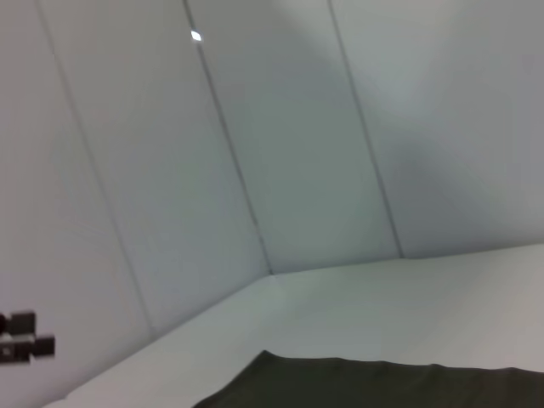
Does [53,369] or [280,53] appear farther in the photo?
[280,53]

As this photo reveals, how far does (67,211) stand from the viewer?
93.9 cm

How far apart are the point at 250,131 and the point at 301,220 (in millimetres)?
242

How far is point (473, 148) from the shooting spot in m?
0.913

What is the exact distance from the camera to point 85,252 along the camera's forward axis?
95.3cm

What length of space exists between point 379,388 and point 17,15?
0.866m

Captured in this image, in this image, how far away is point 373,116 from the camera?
1.011m

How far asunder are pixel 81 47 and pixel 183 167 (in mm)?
315

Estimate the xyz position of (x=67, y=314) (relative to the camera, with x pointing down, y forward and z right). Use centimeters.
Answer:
(19.0, 91.1, -36.7)

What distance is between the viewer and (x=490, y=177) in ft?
2.982

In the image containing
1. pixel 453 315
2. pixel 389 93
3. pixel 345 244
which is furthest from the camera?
pixel 345 244

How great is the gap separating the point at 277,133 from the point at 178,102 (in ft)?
0.774

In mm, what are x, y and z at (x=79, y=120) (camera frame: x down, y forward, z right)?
(-163, 984, -374)

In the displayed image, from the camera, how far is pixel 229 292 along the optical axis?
3.960 feet

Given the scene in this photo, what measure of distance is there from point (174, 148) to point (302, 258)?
1.284 ft

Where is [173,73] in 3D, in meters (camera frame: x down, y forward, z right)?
(-0.301, 1.174, -0.233)

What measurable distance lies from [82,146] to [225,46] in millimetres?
413

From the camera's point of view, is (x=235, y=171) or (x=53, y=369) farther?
(x=235, y=171)

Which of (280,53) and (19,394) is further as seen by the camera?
(280,53)

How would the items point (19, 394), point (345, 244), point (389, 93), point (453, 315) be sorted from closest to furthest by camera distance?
point (453, 315)
point (19, 394)
point (389, 93)
point (345, 244)

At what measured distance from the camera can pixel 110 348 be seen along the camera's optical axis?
965mm

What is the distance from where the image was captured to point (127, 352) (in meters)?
0.989

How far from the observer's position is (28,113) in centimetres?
91.3
